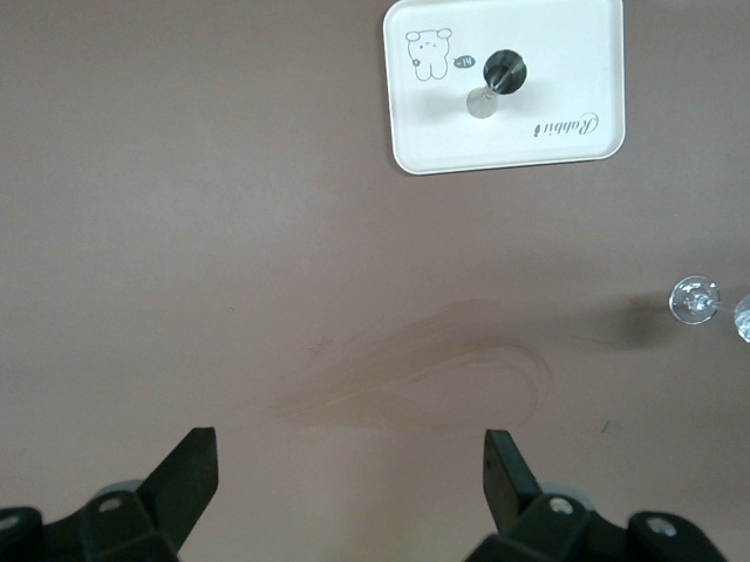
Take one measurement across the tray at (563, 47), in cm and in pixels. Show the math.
True size: about 31.4 cm
Edge pixels: (386, 88), (623, 84)
Size in pixels = sqrt((623 - 386)^2 + (88 - 84)^2) = 237 px
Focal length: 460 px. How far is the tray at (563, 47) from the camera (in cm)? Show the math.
Distance = focal length * true size / size in pixels = 460 * 31.4 / 237 = 60.9 cm
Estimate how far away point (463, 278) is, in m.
0.633
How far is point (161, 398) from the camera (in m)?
0.654
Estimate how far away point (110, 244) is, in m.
0.624
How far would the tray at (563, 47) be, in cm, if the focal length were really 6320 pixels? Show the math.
Distance = focal length * true size / size in pixels = 6320 * 31.4 / 237 = 837.3 cm
